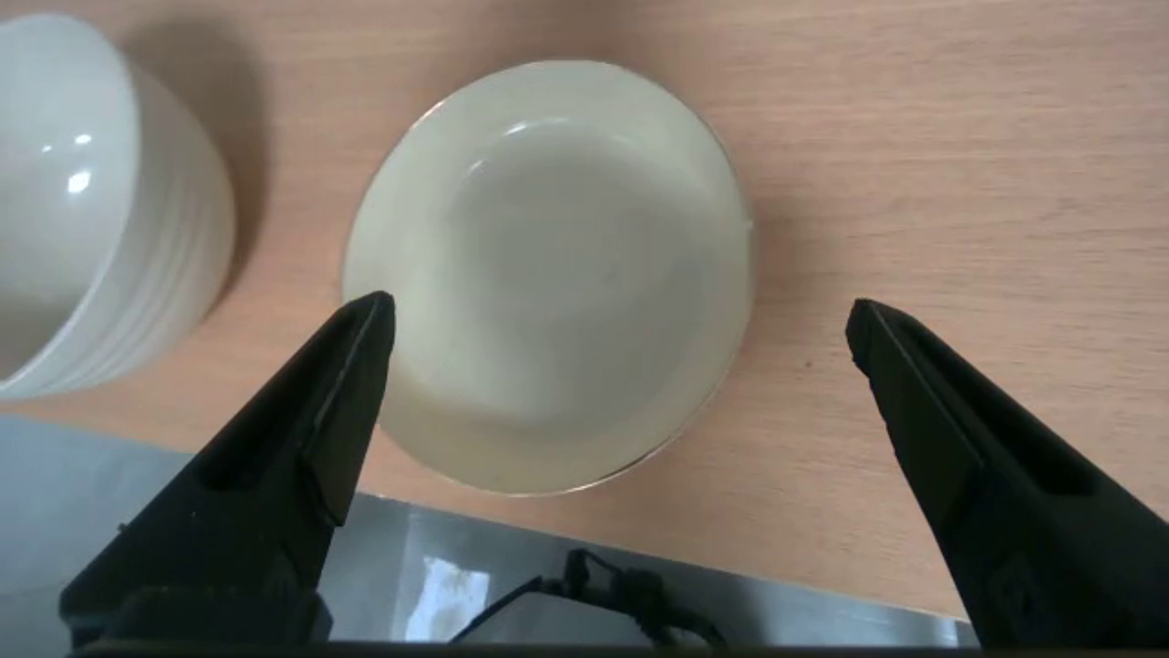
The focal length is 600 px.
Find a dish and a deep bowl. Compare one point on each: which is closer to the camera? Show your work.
Dish: pixel (547, 275), depth ~ 22.9 cm
Deep bowl: pixel (92, 201), depth ~ 29.3 cm
Depths: 22.9 < 29.3
Closer: dish
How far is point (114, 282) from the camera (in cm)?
20.6
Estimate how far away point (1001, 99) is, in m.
0.19
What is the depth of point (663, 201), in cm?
21.4
